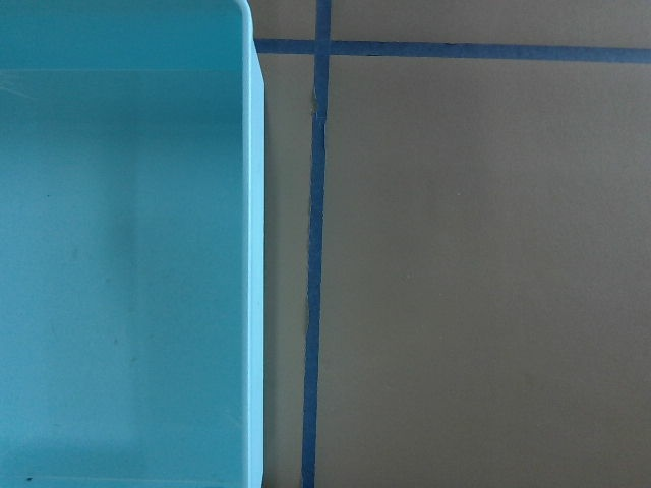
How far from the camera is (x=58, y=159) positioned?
1.116ft

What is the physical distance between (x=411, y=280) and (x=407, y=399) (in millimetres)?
90

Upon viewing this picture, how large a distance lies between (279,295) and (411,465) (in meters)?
0.163

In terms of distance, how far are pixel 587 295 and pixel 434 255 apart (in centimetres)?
11.6

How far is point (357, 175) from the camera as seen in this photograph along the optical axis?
13.45 inches

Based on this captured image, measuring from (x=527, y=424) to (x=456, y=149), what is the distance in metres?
0.212

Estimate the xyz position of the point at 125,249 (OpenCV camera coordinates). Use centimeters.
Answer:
(-14.7, 0.5, 34.4)

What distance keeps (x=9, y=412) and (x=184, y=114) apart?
0.260 meters

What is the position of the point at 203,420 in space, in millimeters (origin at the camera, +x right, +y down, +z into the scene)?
(-92, 133, 352)

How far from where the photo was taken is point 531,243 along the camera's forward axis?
343 millimetres

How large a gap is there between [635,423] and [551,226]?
163mm

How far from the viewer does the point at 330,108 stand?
0.339 m

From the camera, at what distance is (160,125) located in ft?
1.109

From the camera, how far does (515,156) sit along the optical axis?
339 mm

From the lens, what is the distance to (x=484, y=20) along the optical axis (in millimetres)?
333

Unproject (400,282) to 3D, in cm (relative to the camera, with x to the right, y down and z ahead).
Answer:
(5.4, 2.9, 34.7)

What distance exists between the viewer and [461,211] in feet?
1.124

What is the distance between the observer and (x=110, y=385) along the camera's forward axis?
0.351 meters
